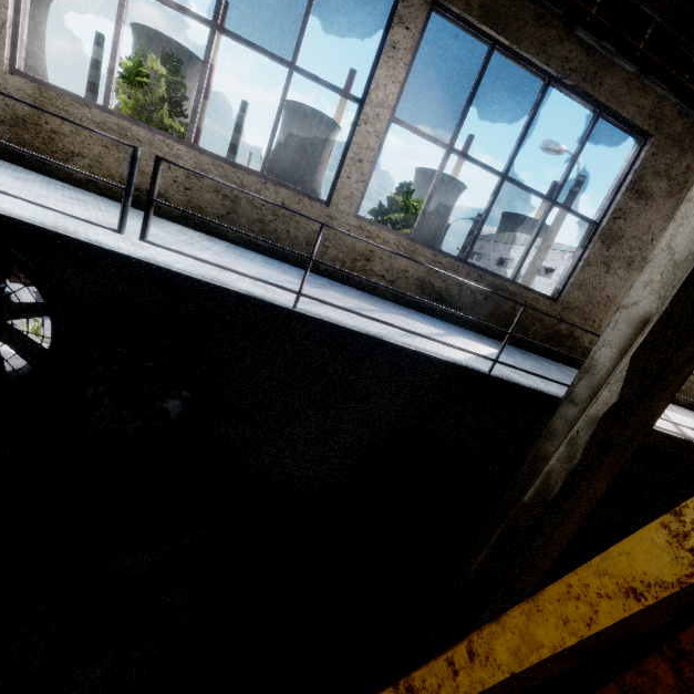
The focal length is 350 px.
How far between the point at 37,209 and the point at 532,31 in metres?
5.79

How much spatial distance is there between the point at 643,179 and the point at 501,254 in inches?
1504

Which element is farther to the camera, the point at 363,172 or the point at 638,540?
the point at 363,172

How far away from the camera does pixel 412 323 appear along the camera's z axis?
166 inches

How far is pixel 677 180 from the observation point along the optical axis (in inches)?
215

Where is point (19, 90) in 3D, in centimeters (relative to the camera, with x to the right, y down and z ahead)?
(-359, -282, 391)

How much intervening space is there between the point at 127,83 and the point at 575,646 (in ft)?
75.2

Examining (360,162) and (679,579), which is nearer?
(679,579)

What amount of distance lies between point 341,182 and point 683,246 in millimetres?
3623

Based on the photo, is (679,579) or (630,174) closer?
(679,579)

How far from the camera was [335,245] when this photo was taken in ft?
16.4

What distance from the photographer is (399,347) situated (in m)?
2.93

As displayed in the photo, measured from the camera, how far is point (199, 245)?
3.78 meters

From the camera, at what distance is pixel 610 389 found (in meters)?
2.87

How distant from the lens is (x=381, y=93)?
445cm

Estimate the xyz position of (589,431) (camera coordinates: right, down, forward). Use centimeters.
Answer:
(201, 70, 293)

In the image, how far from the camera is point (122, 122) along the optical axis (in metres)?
4.14

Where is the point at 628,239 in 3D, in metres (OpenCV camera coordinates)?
(4.51, -1.72, 5.68)

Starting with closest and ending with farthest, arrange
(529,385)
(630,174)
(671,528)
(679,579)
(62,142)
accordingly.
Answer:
1. (679,579)
2. (671,528)
3. (529,385)
4. (62,142)
5. (630,174)

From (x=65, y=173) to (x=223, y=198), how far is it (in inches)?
70.3

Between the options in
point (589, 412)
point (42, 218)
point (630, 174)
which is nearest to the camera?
point (42, 218)

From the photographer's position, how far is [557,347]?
618 cm

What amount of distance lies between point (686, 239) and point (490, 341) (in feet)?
9.63
